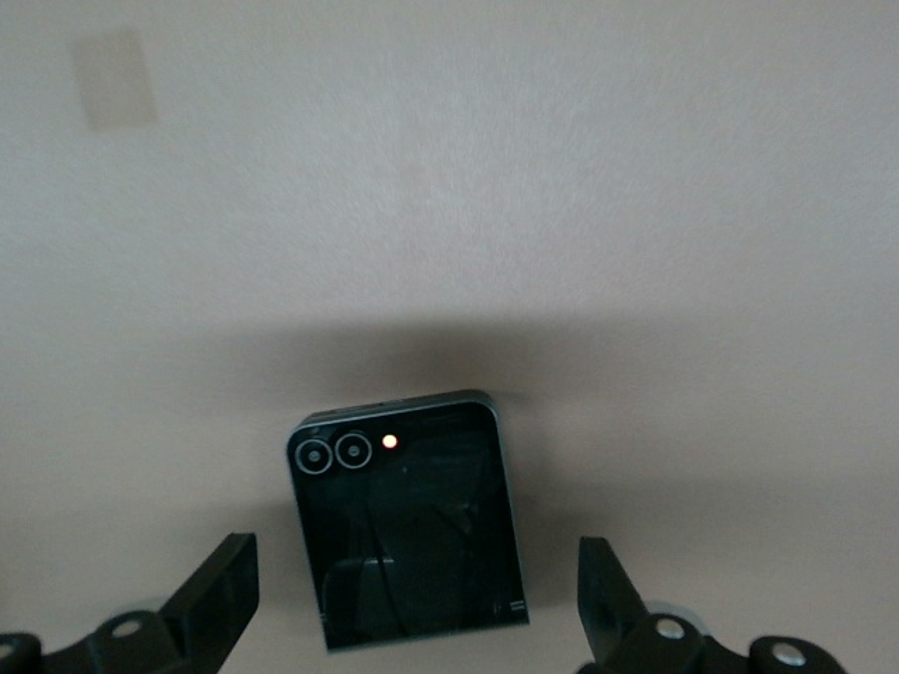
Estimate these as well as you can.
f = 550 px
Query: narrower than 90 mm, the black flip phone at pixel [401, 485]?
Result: yes
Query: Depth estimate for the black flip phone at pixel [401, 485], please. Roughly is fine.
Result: 17 cm
